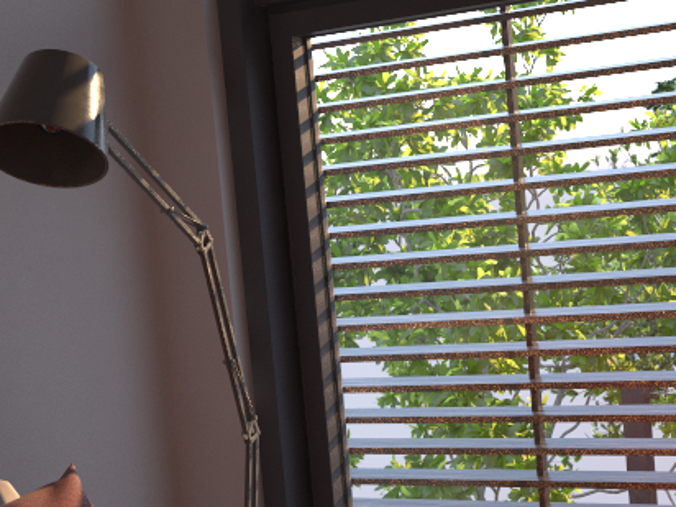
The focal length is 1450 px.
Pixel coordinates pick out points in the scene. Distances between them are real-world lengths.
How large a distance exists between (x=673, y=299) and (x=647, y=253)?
105 mm

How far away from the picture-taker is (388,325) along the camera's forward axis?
319 centimetres

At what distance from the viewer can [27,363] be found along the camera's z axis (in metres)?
2.93

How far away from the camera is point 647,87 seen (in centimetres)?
284

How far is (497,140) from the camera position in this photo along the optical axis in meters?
3.02

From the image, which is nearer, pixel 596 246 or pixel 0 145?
pixel 0 145

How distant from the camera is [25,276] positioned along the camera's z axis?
294 centimetres

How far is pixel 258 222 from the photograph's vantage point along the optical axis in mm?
3208

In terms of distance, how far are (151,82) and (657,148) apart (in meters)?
1.14

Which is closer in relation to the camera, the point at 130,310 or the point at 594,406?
the point at 594,406

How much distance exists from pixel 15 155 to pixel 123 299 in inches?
35.3

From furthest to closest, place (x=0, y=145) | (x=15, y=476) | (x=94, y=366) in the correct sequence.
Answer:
(x=94, y=366) > (x=15, y=476) > (x=0, y=145)

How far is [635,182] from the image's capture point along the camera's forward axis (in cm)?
287

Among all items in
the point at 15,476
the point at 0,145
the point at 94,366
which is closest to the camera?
the point at 0,145

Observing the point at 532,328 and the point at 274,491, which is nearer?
the point at 532,328

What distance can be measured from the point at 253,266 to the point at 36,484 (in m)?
0.67

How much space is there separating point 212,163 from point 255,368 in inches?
18.2

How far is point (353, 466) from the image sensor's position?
3.26 meters

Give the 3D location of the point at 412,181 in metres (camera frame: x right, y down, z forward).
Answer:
(0.16, -0.15, 3.14)

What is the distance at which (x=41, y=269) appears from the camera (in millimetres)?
2985

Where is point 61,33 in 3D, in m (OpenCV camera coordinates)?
(-0.57, -0.46, 3.08)

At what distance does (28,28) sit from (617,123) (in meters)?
1.20

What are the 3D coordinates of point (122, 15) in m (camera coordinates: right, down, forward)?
(-0.47, -0.52, 3.25)
